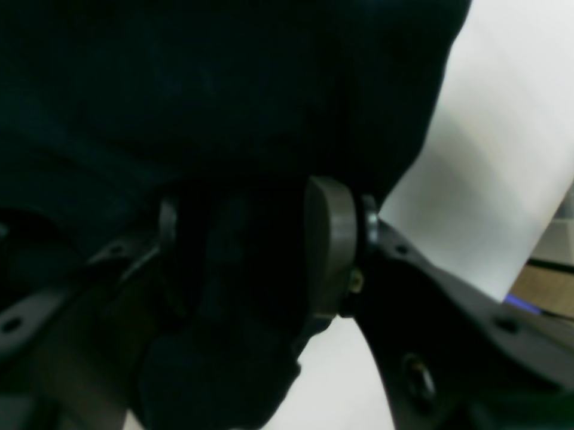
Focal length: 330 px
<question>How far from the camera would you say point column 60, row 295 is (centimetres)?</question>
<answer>roughly 6.2 centimeters</answer>
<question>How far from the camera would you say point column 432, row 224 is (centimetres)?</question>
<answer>roughly 16.6 centimeters</answer>
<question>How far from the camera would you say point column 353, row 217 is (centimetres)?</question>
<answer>roughly 8.6 centimeters</answer>
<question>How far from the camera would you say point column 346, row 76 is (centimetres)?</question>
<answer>roughly 13.1 centimeters</answer>
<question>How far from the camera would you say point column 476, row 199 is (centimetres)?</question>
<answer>roughly 17.0 centimeters</answer>
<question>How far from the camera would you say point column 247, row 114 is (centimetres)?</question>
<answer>roughly 12.4 centimeters</answer>
